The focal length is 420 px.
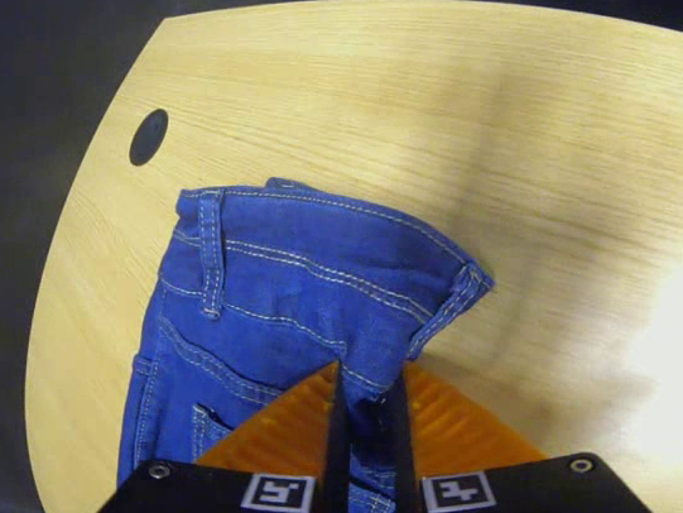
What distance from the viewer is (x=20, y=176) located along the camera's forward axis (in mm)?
334

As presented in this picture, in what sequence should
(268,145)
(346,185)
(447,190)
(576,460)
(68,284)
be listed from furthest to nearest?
(68,284), (268,145), (346,185), (447,190), (576,460)

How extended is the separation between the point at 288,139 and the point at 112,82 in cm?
33.1

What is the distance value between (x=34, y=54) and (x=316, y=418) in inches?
17.61

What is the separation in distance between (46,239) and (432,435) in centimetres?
49.0

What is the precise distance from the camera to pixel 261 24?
276 millimetres

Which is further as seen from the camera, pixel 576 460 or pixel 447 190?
pixel 447 190

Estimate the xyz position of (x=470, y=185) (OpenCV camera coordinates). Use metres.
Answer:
(0.055, -0.033, 0.163)

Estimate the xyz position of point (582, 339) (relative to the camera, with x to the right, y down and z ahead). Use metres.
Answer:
(0.087, 0.038, 0.127)

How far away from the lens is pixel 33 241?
38.1 cm

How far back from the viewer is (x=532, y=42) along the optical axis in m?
0.156

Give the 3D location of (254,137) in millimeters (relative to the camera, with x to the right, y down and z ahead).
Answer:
(-56, -84, 241)

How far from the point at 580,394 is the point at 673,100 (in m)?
0.143

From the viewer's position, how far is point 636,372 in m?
0.113

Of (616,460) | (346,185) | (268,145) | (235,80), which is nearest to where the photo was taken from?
(616,460)

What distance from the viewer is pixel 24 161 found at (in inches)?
13.01

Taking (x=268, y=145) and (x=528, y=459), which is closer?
(x=528, y=459)

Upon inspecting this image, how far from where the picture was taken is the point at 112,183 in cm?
33.7

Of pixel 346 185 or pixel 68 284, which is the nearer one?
pixel 346 185

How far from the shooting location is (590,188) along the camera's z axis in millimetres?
136

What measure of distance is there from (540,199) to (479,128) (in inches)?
1.88

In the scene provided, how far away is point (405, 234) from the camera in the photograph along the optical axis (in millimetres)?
156
